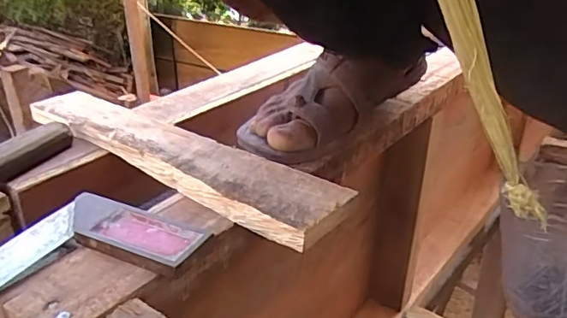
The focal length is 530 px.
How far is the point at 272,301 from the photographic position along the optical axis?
0.594 meters

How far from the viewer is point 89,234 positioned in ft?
1.152

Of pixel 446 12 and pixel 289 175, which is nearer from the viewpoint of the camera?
pixel 446 12

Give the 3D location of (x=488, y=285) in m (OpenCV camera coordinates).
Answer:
(0.786, 0.484, 2.021)

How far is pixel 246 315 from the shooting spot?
55.0 cm

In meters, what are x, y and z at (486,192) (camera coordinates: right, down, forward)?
(0.422, 0.070, 1.095)

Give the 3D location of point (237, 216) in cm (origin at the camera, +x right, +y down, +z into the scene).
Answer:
(-3.3, 4.1, 37.8)

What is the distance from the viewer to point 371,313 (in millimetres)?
804

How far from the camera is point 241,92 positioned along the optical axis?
62.2 cm

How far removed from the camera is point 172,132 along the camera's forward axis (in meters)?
0.476

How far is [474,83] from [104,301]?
9.45 inches

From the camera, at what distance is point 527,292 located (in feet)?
1.283

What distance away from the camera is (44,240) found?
35.1 cm

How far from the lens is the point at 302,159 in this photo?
45.3 cm

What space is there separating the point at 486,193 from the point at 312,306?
22.85 inches

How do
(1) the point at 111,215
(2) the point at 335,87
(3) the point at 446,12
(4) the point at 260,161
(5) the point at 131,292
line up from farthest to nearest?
(2) the point at 335,87 > (4) the point at 260,161 > (1) the point at 111,215 > (5) the point at 131,292 > (3) the point at 446,12

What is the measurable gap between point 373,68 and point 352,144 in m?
0.076

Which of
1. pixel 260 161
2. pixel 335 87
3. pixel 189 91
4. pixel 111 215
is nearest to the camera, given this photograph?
pixel 111 215

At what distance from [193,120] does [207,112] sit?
0.027 meters

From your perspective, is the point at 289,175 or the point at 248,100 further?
the point at 248,100

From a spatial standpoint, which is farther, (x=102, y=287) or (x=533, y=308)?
(x=533, y=308)

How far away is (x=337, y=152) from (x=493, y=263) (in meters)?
1.785

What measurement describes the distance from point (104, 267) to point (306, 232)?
5.17 inches
